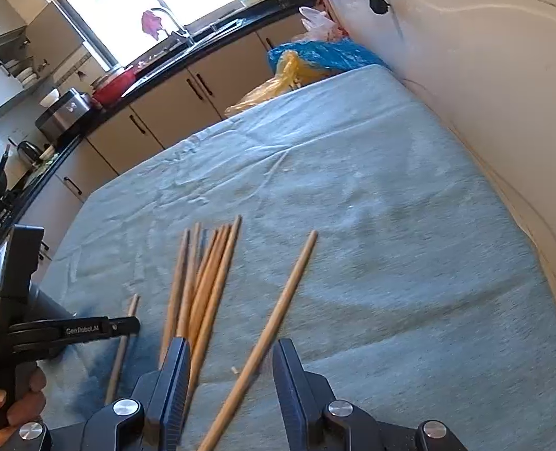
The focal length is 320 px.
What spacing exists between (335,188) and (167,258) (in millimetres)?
206

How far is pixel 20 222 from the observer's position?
1.008m

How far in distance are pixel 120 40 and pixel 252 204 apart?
7.028 feet

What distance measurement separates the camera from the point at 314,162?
367 mm

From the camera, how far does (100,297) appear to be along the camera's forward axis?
36.5 cm

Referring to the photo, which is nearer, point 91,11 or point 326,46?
point 326,46

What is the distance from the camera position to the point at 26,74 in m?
1.499

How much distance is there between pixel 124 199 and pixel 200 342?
413mm

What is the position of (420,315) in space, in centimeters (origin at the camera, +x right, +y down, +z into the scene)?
(9.7, 5.6, 19.4)

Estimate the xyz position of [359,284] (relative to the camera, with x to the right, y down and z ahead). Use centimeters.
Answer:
(6.2, 4.3, 23.3)

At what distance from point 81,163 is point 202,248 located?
4.925 feet

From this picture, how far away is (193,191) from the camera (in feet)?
1.458

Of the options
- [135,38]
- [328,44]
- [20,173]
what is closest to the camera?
[328,44]

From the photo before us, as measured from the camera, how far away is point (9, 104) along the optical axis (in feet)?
4.504

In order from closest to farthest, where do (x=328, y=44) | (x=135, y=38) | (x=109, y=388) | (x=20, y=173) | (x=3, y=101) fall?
1. (x=109, y=388)
2. (x=328, y=44)
3. (x=3, y=101)
4. (x=20, y=173)
5. (x=135, y=38)

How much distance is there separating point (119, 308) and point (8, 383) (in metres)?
0.186

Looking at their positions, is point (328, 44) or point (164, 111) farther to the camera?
point (164, 111)

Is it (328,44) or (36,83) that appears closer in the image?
(328,44)

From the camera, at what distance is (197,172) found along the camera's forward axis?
1.585 feet

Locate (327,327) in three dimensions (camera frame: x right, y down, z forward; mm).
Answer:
(37, 71, 218)

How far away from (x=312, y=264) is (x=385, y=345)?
0.097 m

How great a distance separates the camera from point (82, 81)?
5.809ft

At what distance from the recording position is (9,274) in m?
0.167
